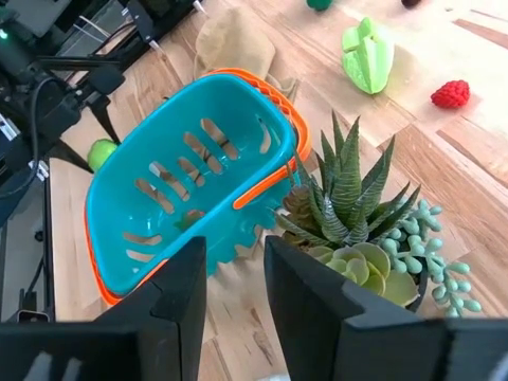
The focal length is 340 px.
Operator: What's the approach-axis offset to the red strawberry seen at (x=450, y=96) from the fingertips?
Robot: 20.5 cm
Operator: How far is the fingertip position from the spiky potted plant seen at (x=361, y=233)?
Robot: 13.6 cm
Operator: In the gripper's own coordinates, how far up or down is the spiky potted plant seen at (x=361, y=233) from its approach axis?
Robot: Down by 4.4 cm
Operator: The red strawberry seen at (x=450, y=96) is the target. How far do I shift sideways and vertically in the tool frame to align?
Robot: Right by 19.8 cm; up by 2.9 cm
